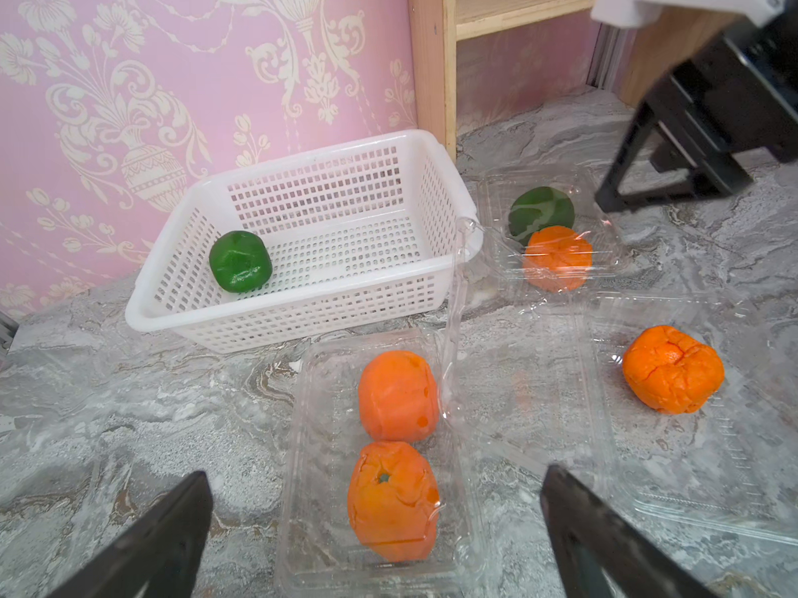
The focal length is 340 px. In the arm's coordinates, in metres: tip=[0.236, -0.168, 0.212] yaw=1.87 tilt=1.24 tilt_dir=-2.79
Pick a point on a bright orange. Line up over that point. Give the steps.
Bright orange: pixel (673, 369)
Going straight down, the gripper lands at: (419, 577)
Error right in the image ≈ 0.209 m
Error up in the image ≈ 0.109 m
Image right, in the arm's axes = (cos(yaw), sin(yaw)) = (cos(1.87), sin(1.87)) = (-0.295, 0.956)
Image up, in the arm's axes = (-sin(yaw), cos(yaw)) = (-0.956, -0.295)
Move = error right × image right + error up × image up = 0.209 × (-0.295, 0.956) + 0.109 × (-0.956, -0.295) = (-0.166, 0.168) m
New position = tip + move = (0.236, -0.168) + (-0.166, 0.168) = (0.070, 0.000) m
Distance to move = √((-0.166)² + 0.168²) = 0.236 m
Lined up to begin with (within 0.02 m)? 0.236 ≥ 0.02, so no
